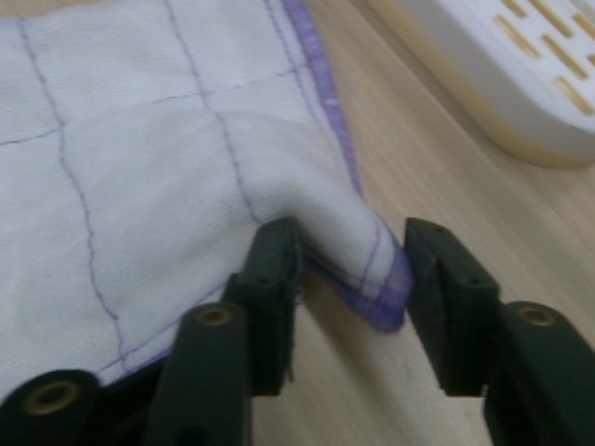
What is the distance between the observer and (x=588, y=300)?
13.0 centimetres

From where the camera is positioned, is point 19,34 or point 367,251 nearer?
point 367,251

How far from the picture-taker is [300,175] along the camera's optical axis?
0.091 m

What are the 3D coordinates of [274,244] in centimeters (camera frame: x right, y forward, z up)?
(-0.5, 8.2, -0.4)

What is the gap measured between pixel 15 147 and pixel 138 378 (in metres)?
0.098

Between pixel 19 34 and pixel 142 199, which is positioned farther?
pixel 19 34

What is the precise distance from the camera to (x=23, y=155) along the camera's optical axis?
4.73 inches

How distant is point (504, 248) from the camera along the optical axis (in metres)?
0.134

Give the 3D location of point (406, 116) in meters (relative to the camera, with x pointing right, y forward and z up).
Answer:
(0.040, 0.146, 0.039)

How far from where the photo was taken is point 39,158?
0.365 feet

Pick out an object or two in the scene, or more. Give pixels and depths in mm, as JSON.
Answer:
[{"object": "cloth", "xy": [103, 186], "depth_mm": 105}]

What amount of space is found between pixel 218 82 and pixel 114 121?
0.037 meters

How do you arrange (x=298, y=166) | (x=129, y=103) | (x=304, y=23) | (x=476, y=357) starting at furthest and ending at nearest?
(x=304, y=23) > (x=129, y=103) > (x=298, y=166) > (x=476, y=357)

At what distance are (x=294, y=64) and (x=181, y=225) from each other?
0.262 feet

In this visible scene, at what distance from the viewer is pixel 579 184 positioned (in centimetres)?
14.1

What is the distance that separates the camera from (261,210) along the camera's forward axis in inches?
3.63

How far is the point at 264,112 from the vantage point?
12.6cm
